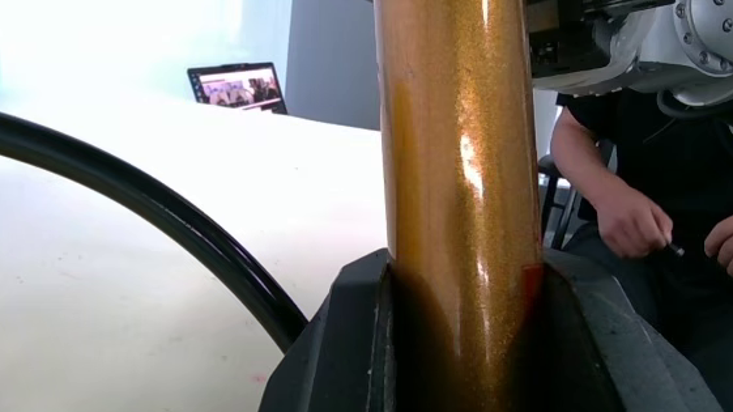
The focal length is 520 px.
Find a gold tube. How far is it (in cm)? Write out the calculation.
Location: (460, 179)
Edge pixels: (389, 213), (537, 205)
Apparent size = sqrt((537 - 389)^2 + (213 - 205)^2) = 148 px
Physical size ≈ 2.4 cm
Distance = focal length * physical size / apparent size = 520 * 2.4 / 148 = 8.4 cm
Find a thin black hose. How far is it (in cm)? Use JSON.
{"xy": [22, 140], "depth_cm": 10.6}
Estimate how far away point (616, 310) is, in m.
0.068
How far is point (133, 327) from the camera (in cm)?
22.1
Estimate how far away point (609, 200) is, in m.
0.820
